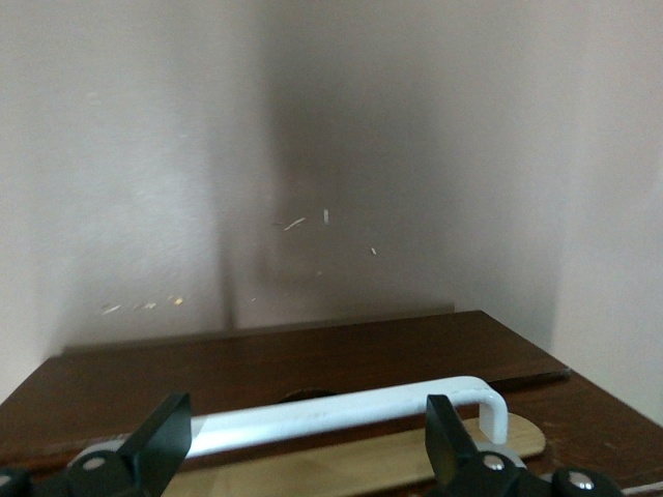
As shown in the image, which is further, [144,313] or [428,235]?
[428,235]

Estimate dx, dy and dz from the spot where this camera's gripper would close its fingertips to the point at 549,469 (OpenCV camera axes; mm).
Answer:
(101, 29, 3)

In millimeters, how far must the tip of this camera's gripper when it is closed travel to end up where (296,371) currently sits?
87

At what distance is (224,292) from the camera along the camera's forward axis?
0.297 metres

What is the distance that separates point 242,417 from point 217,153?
18.2 cm

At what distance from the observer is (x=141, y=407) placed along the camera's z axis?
0.213 m

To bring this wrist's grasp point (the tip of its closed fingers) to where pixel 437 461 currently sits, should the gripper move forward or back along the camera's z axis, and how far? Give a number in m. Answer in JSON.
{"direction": "back", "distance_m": 0.034}

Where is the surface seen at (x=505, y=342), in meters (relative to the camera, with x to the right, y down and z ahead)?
(0.120, 0.063, 0.282)

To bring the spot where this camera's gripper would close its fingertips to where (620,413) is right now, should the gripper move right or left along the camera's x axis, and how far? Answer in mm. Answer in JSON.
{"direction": "right", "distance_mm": 154}

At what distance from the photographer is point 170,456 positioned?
134 millimetres

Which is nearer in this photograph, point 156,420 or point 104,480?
point 104,480

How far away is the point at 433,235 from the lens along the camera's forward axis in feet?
1.069

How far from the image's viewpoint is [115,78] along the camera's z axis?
0.251m

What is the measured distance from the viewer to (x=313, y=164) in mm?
292

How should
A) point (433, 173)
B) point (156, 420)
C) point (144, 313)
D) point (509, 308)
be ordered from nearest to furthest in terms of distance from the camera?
1. point (156, 420)
2. point (144, 313)
3. point (433, 173)
4. point (509, 308)

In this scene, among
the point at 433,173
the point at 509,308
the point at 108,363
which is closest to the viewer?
the point at 108,363

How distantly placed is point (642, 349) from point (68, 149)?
1.747ft

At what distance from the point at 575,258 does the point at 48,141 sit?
42.2cm

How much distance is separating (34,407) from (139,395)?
0.173ft

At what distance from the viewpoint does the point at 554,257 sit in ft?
1.173

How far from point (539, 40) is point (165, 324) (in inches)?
14.08

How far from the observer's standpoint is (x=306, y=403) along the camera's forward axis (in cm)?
16.8

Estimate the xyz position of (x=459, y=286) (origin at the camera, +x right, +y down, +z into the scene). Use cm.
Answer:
(10.6, 2.8, 34.1)

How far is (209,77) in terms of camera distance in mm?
263

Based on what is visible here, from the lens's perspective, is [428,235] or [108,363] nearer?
[108,363]

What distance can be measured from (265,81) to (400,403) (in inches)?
8.68

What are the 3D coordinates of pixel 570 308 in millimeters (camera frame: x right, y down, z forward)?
(221, 52, 374)
